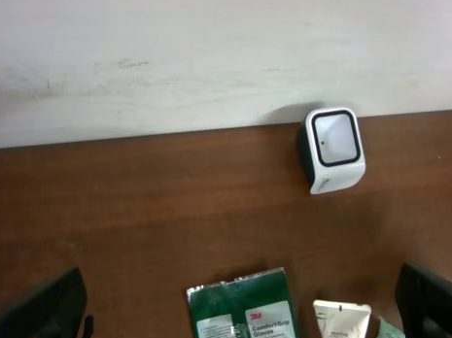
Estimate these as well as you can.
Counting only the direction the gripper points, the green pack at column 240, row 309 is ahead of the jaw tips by 237 mm.
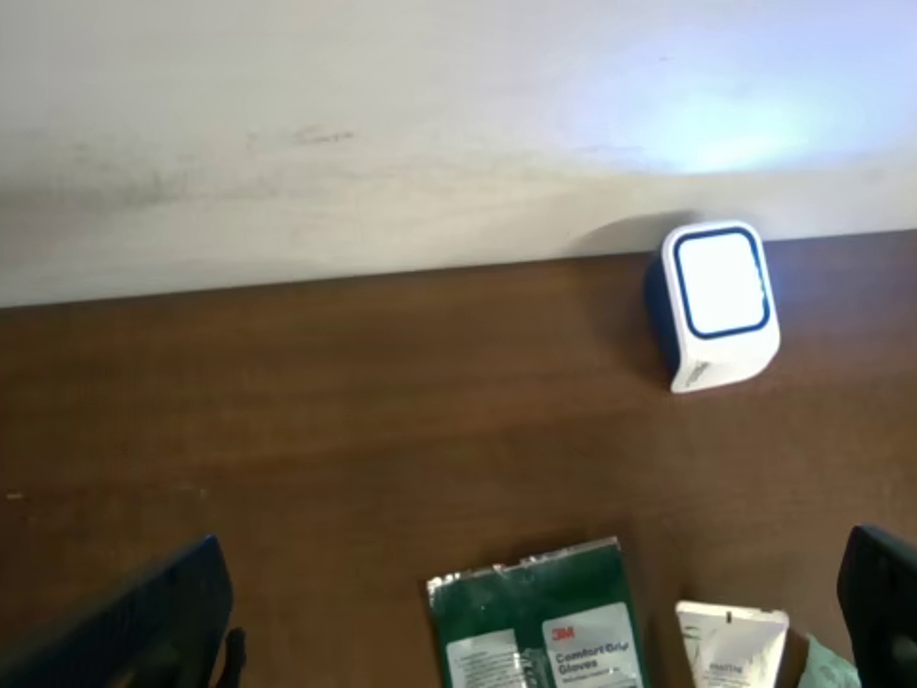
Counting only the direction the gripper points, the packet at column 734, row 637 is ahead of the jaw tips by 225 mm.
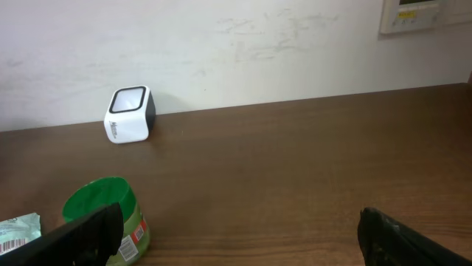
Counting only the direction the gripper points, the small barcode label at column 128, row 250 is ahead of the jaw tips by 106 mm.
